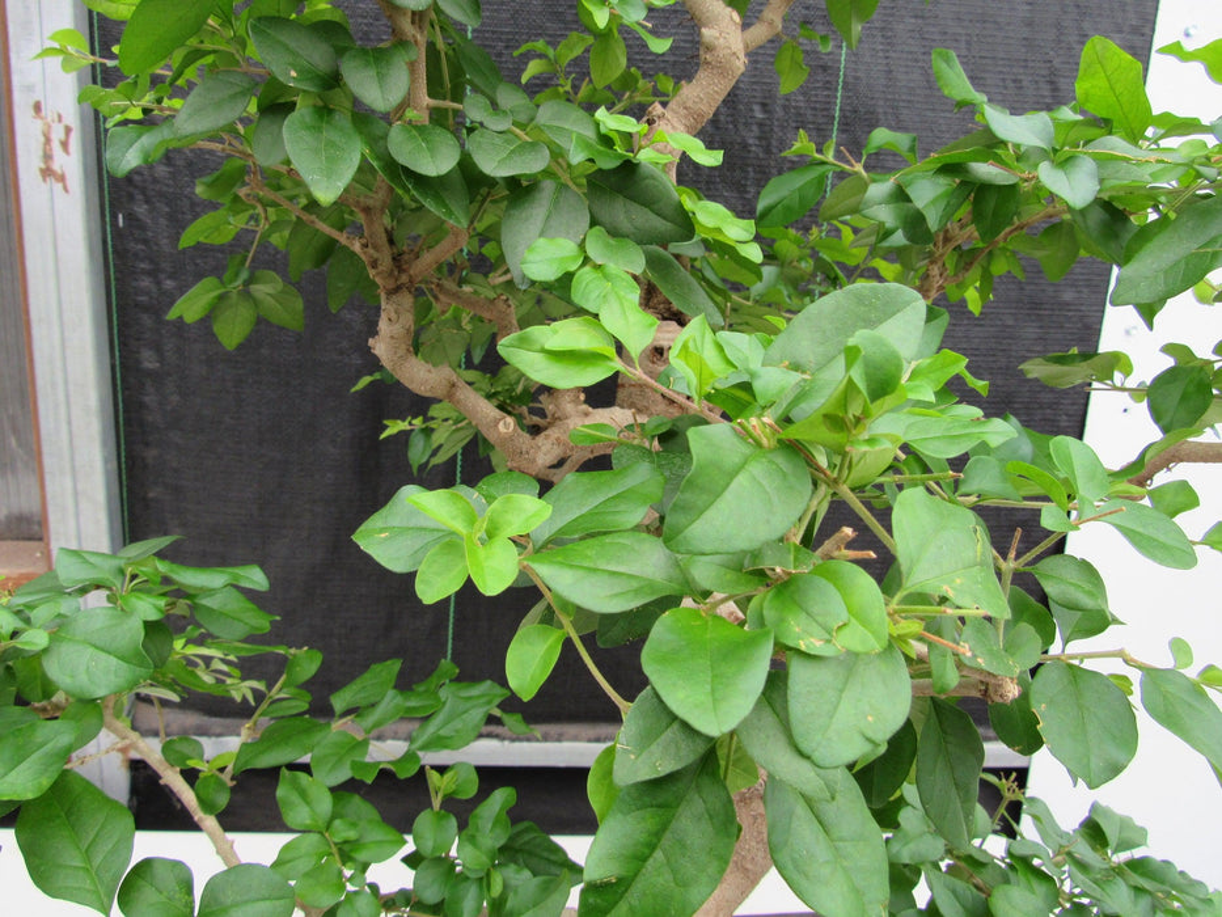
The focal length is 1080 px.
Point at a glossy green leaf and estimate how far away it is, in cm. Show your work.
Pixel: (849, 320)
Endpoints: (766, 351), (924, 303)
Apparent span = √((924 − 766)² + (351 − 303)²) = 165 px
Physical span ≈ 5.3 cm
Depth = focal length × physical span / apparent span = 1080 × 5.3 / 165 = 34.7 cm
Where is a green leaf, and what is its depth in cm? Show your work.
Pixel: (612, 571)
Endpoints: (527, 562), (683, 573)
Apparent span = √((683 − 527)² + (573 − 562)²) = 156 px
Physical span ≈ 4.8 cm
Depth = focal length × physical span / apparent span = 1080 × 4.8 / 156 = 33.2 cm
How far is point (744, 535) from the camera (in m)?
0.301
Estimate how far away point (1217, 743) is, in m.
0.383
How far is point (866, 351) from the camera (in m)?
0.299
